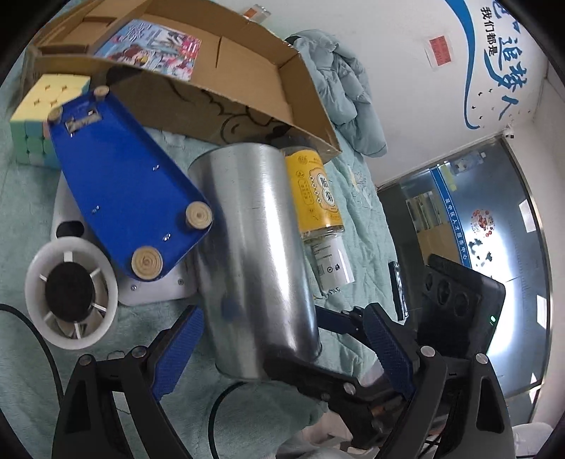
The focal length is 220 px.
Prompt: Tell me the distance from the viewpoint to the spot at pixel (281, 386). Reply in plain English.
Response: Roughly 19.3 centimetres from the viewpoint.

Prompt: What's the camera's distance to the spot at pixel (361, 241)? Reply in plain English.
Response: About 44.0 centimetres from the camera.

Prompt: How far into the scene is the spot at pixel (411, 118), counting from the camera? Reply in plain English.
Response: The depth is 126.8 centimetres.

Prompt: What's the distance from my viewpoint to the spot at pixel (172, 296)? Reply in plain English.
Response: That's 14.1 centimetres.

